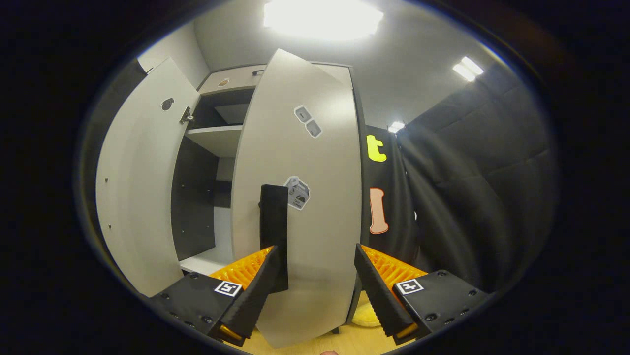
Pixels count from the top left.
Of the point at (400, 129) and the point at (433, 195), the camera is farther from the point at (400, 129).
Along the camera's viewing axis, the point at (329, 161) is 11.9 inches out.
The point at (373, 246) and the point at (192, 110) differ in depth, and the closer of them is the point at (192, 110).
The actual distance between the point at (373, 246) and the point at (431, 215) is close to 17.5 inches.
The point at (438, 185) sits 30.3 inches from the camera.
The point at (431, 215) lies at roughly 30.6 inches from the camera.
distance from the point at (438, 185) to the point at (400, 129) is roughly 27.4 inches
